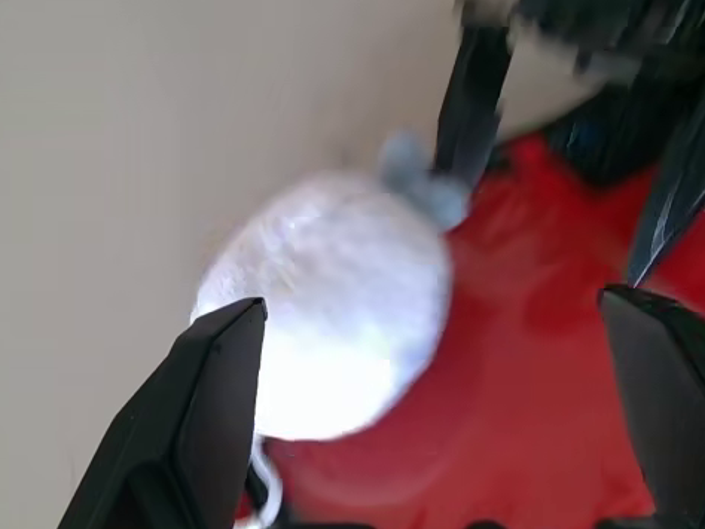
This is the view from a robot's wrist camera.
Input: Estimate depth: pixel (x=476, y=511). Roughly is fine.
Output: About 0.20 m.
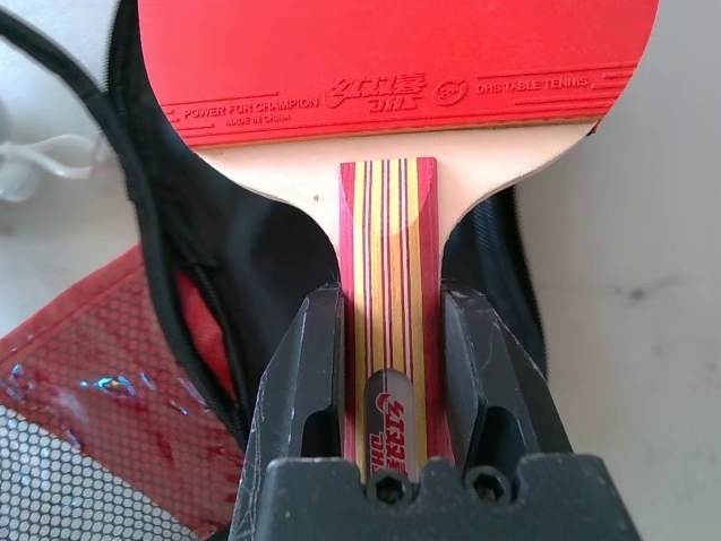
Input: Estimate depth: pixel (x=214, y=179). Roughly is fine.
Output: About 0.21 m.
